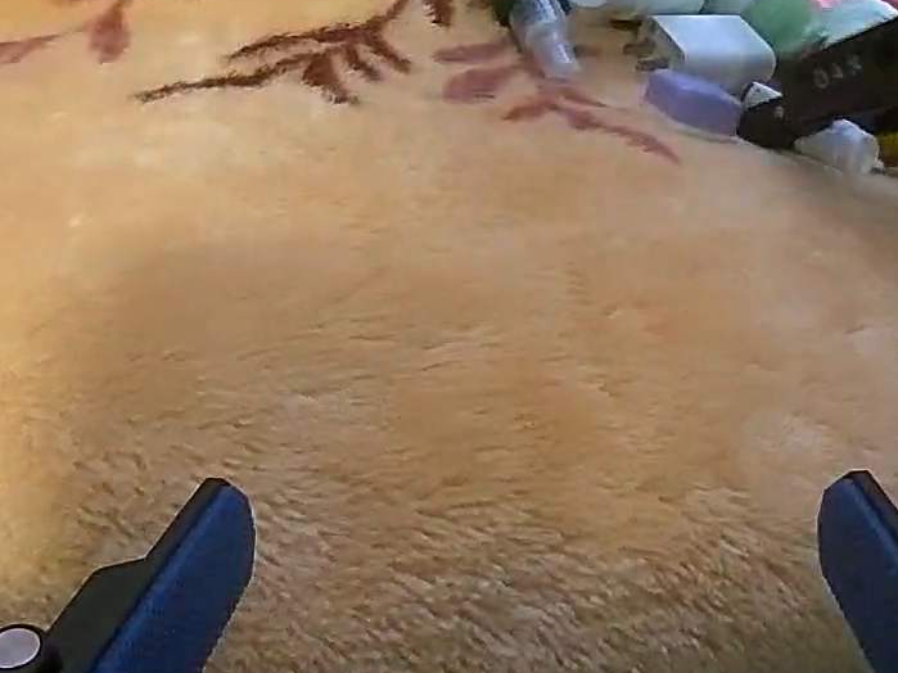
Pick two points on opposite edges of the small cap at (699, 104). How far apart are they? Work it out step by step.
Real span ≈ 3.7 cm
Opposite edges: (645, 87), (739, 118)
Span in the image = √((739 − 645)² + (118 − 87)²) = 99 px
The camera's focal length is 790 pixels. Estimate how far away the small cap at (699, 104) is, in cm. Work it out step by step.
Distance = focal length × real span ÷ span in the image = 790 × 3.7 ÷ 99 = 29.5 cm
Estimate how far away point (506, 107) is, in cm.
26.0
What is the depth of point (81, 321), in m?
0.135
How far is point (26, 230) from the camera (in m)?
0.150
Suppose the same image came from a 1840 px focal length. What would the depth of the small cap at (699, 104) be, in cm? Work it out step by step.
Distance = focal length × real span ÷ span in the image = 1840 × 3.7 ÷ 99 = 68.8 cm
